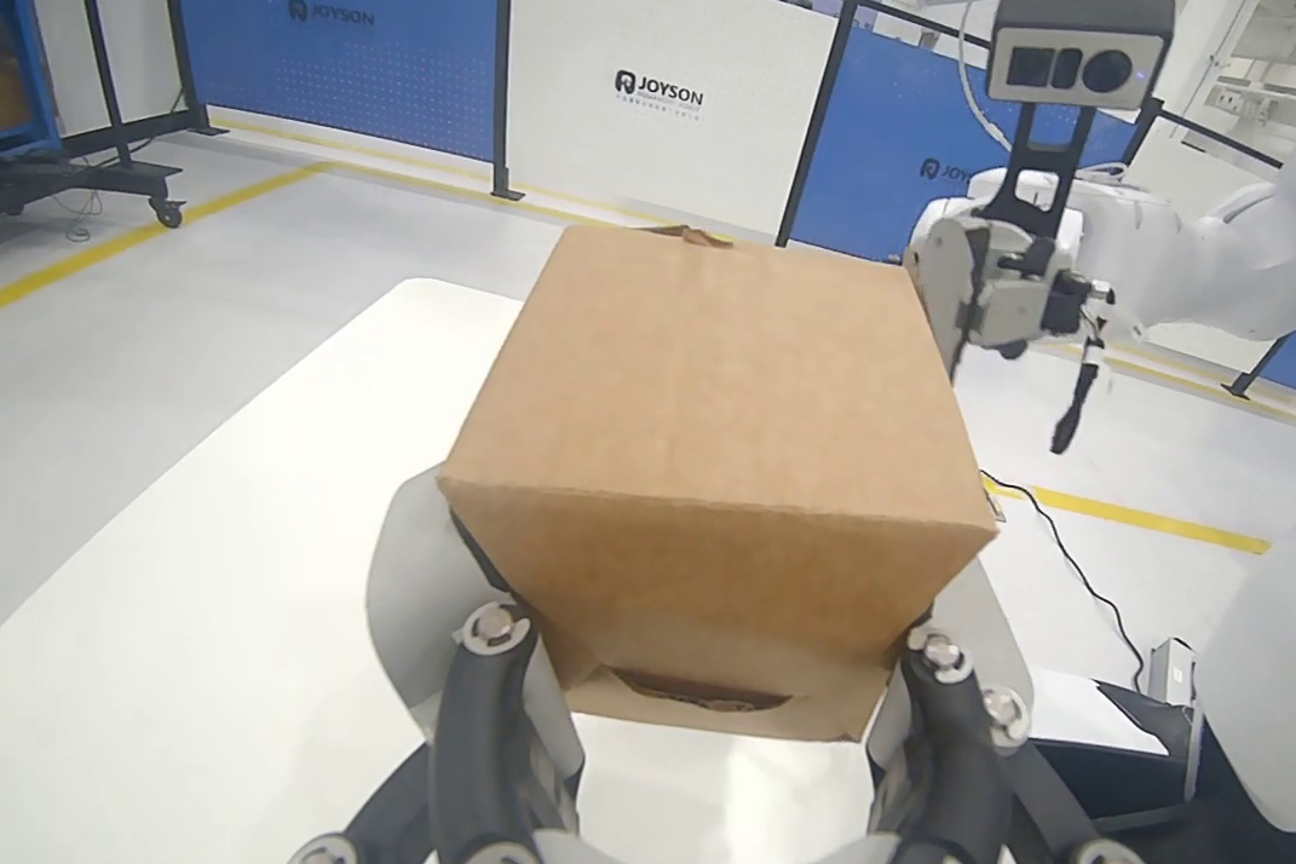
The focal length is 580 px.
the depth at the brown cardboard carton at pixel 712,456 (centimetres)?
Roughly 8.4 centimetres

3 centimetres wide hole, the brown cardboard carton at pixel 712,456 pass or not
No

